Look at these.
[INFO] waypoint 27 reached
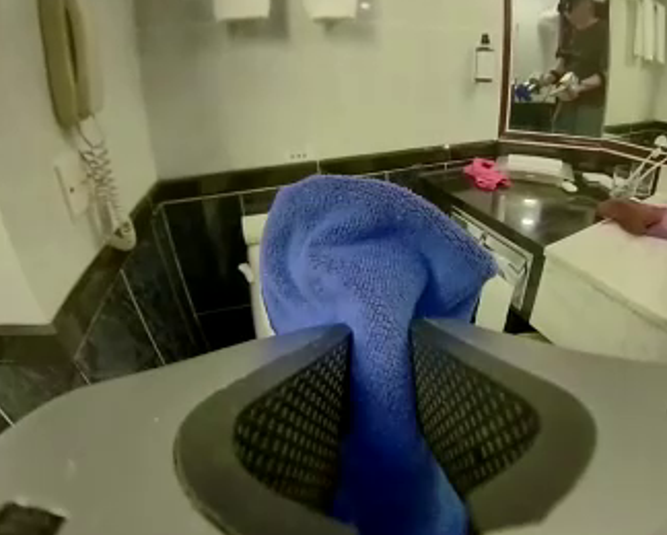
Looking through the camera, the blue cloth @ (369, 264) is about 0.11 meters away.
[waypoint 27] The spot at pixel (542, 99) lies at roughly 0.85 meters from the camera.
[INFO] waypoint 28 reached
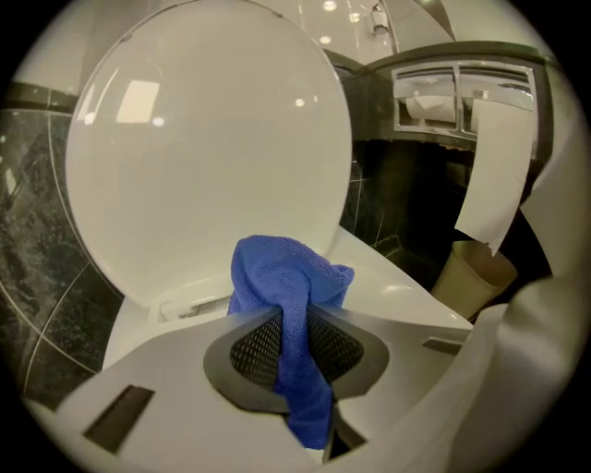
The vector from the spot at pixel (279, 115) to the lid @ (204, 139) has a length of 0.08 meters.
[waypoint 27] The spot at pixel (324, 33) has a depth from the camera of 0.68 meters.
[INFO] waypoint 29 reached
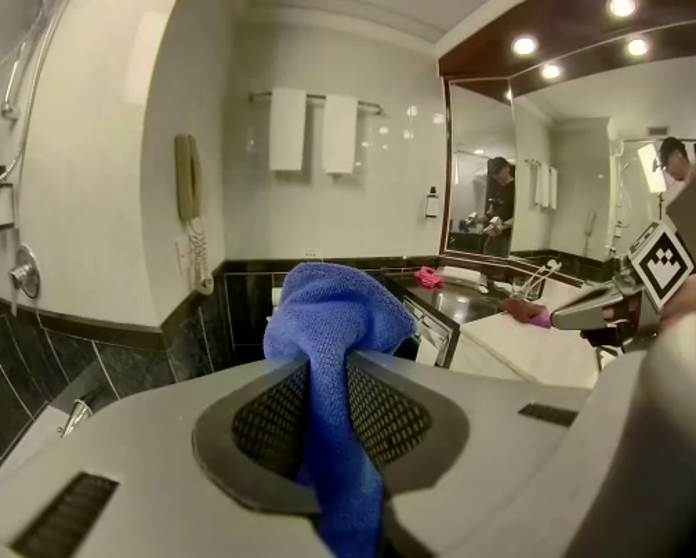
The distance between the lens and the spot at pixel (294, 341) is 0.10 meters.
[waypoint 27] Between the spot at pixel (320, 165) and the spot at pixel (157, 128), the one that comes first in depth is the spot at pixel (157, 128).
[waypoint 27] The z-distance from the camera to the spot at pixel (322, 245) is 0.11 meters.
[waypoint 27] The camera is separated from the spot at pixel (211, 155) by 0.80 meters.
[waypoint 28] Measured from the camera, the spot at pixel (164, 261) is 0.11 meters away.
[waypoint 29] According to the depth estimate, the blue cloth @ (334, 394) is 0.10 meters from the camera.
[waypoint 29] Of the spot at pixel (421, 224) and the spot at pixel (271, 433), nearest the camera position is the spot at pixel (271, 433).
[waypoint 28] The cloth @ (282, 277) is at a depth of 0.10 meters.
